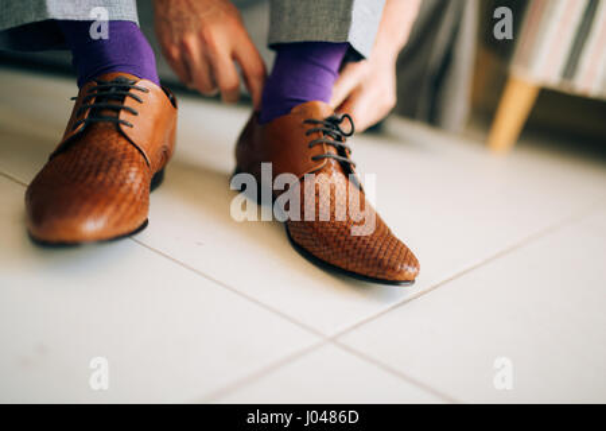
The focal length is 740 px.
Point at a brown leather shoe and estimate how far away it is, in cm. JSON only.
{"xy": [329, 167], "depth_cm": 83.7}
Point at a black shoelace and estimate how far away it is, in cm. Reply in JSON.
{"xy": [105, 98], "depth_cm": 80.4}
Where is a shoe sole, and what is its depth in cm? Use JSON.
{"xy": [325, 263], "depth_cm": 79.4}
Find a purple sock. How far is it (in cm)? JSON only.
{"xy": [109, 50], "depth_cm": 82.9}
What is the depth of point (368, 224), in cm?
80.4
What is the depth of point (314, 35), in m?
0.88
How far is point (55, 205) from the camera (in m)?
0.70
